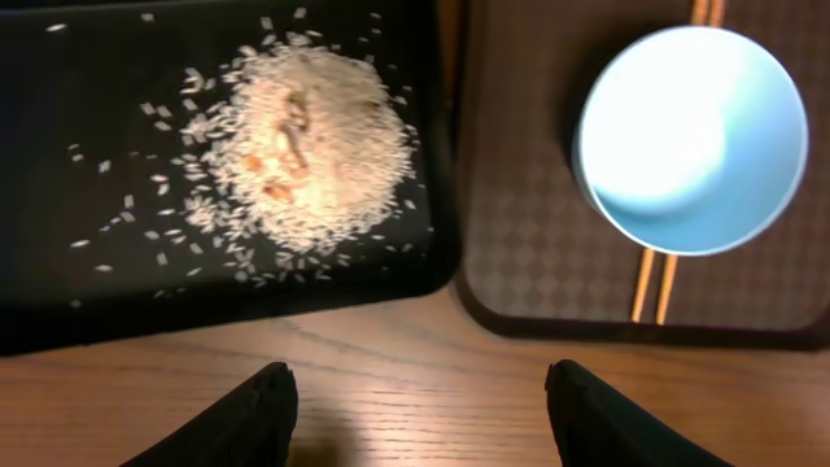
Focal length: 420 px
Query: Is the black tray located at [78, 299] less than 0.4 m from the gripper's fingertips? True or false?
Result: True.
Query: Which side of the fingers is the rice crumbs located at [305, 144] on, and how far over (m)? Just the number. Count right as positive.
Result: -0.066
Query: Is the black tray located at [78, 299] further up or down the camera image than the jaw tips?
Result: Up.
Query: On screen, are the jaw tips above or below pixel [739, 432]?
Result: Above.
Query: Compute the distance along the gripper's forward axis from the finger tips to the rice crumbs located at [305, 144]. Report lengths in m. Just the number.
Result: 0.174
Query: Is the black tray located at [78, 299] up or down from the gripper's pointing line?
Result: down
